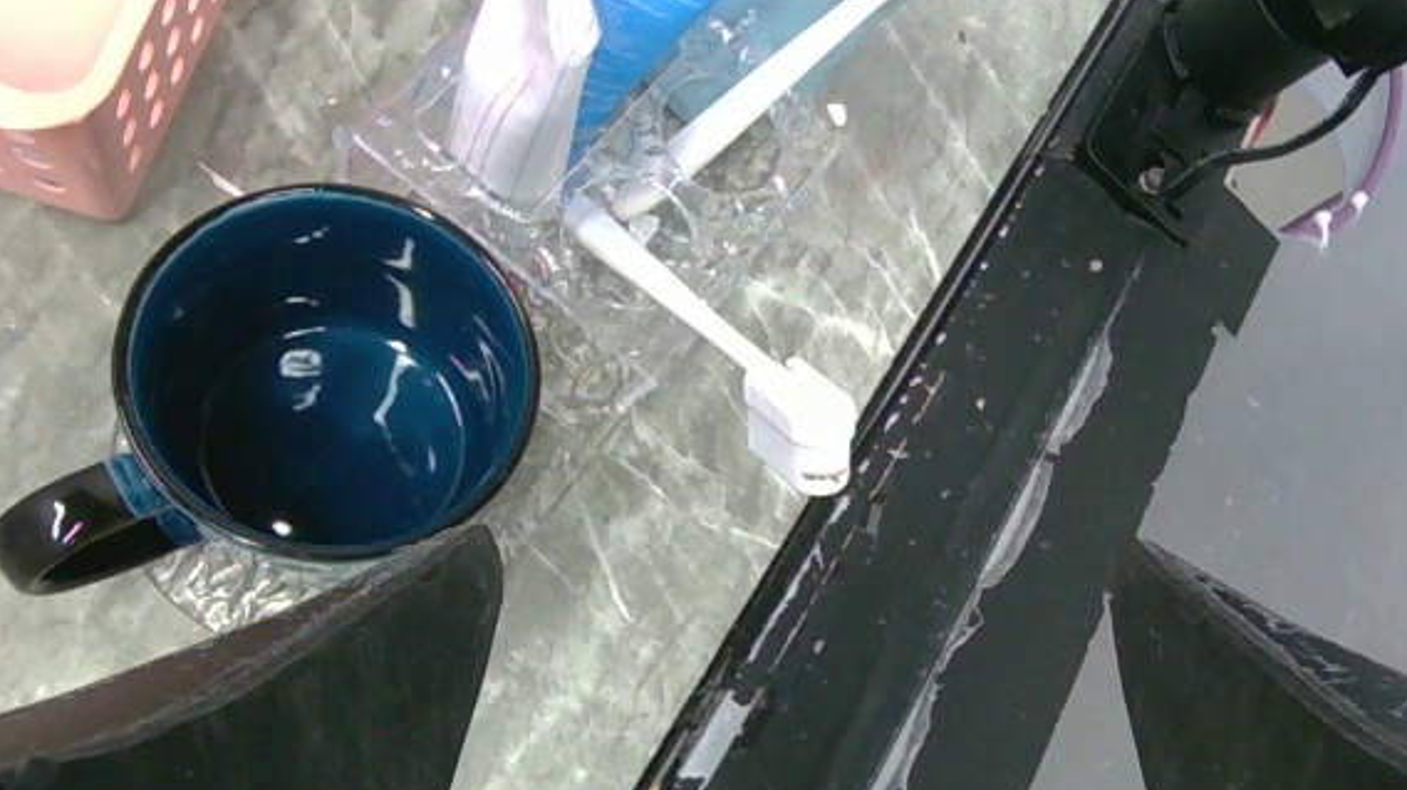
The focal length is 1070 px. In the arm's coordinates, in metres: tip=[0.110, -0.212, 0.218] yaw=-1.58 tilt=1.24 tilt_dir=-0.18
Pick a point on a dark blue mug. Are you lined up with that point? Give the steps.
Dark blue mug: at (325, 357)
Where the gripper would land if lowered vertically: (532, 672)
Gap right in the picture ≈ -0.071 m
Gap up in the picture ≈ 0.082 m
Picture right, in the arm's axes = (cos(yaw), sin(yaw)) = (cos(-1.58), sin(-1.58)) = (-0.009, -1.000)
Picture up, in the arm's axes = (-sin(yaw), cos(yaw)) = (1.000, -0.009)
Move = gap right · picture right + gap up · picture up = -0.071 · (-0.009, -1.000) + 0.082 · (1.000, -0.009) = (0.083, 0.070) m
Goal = tip + move = (0.110, -0.212) + (0.083, 0.070) = (0.193, -0.142) m
Distance to move = √(0.083² + 0.070²) = 0.109 m
Lined up (within 0.02 m)? 0.109 ≥ 0.02, so no
